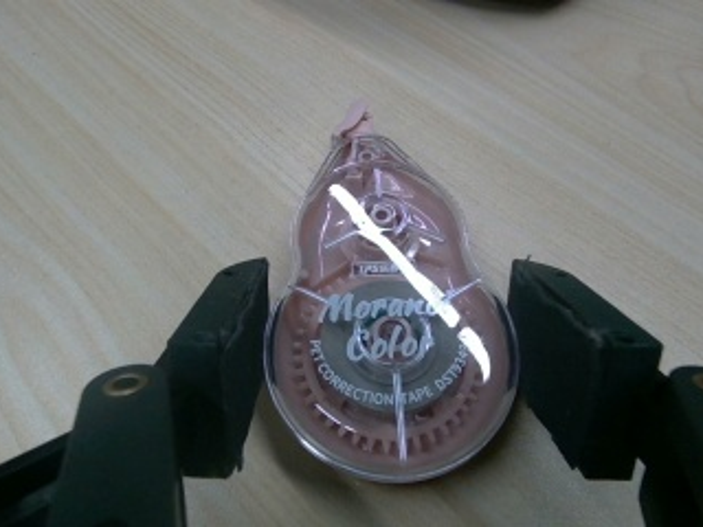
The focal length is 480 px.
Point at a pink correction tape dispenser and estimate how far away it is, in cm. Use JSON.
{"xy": [394, 359], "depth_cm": 8.1}
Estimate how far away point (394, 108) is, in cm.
14.7
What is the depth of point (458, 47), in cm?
16.1
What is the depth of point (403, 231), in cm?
9.4
